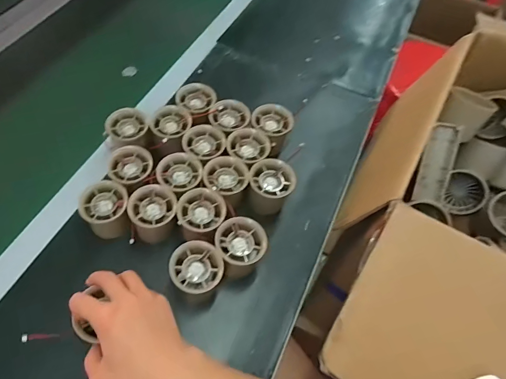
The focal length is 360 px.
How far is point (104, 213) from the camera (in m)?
0.422
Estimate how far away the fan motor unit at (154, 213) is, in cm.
44.5
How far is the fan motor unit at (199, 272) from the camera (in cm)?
41.1
